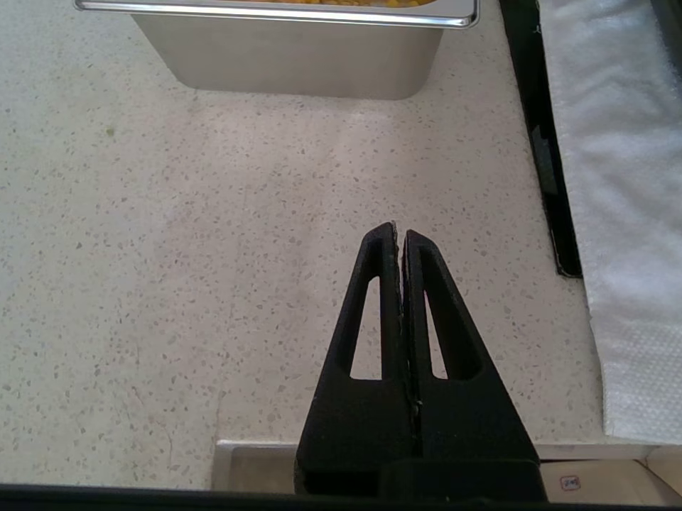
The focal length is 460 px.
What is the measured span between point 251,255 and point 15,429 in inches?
6.83

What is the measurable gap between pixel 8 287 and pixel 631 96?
0.464 m

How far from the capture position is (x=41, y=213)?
33.8cm

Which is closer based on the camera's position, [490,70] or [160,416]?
[160,416]

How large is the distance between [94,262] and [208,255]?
8.0 cm

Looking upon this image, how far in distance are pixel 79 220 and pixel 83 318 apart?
3.00 inches

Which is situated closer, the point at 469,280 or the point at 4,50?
the point at 469,280

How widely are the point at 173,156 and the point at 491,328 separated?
26.2 cm

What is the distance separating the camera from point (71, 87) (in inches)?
15.47

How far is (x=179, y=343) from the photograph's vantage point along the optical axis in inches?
11.50

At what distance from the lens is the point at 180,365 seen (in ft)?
0.937

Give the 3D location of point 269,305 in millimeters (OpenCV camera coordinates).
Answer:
(-46, 32, 299)

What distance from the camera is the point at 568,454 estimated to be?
0.847 feet

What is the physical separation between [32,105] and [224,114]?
0.540 feet

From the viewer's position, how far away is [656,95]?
33.6 centimetres

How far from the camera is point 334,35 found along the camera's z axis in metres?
0.312

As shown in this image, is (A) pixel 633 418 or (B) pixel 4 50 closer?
(A) pixel 633 418

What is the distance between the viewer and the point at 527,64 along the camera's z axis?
0.369m

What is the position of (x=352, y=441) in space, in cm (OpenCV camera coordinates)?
(0.2, 3.0, 7.3)

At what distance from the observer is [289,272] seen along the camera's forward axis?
0.308 metres

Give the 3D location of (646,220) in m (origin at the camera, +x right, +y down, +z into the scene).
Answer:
(0.203, -0.023, 0.301)
